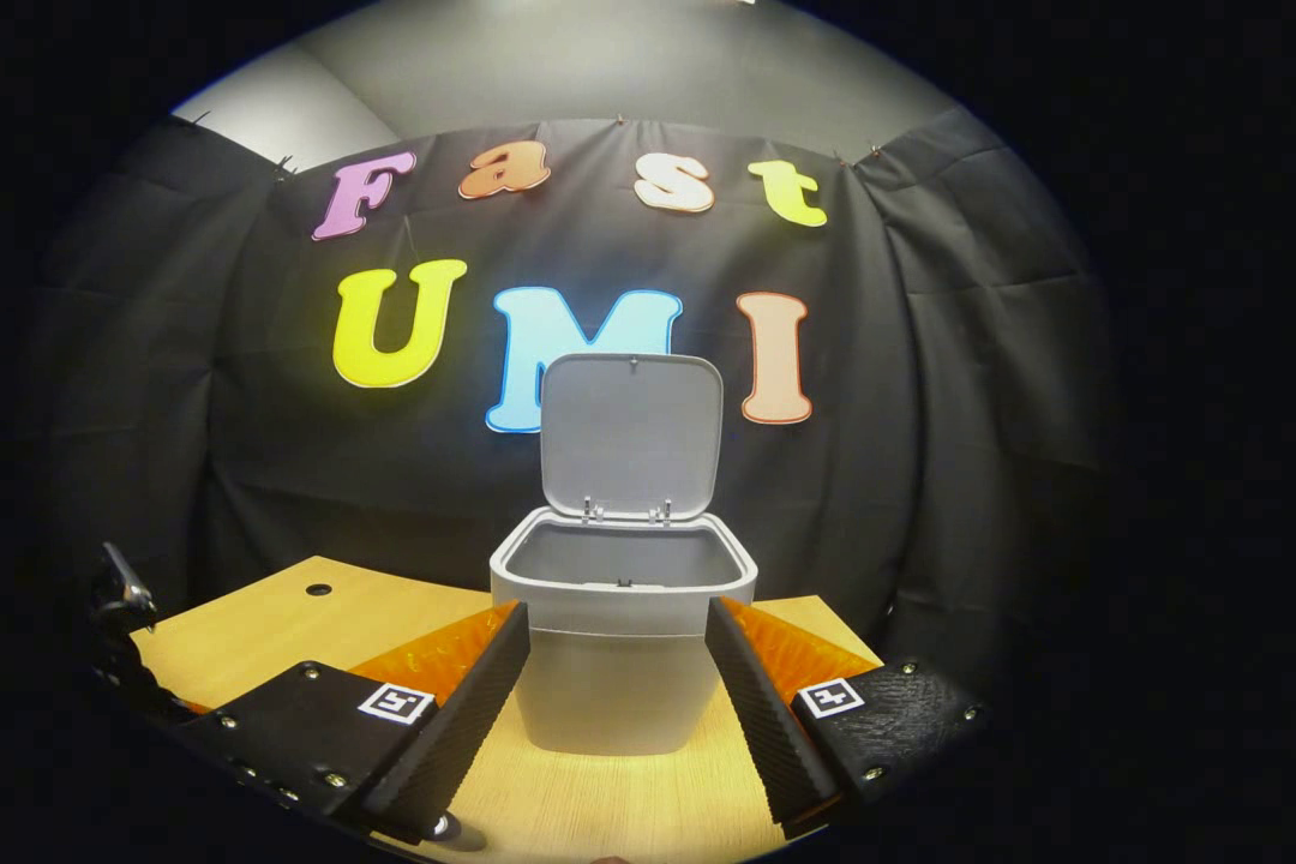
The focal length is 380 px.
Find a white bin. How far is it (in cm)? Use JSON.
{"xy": [615, 562], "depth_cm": 44.3}
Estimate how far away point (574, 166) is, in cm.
66.7
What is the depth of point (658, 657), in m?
0.234
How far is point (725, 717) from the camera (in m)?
0.360
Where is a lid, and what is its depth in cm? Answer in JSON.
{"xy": [631, 403], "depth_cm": 42.5}
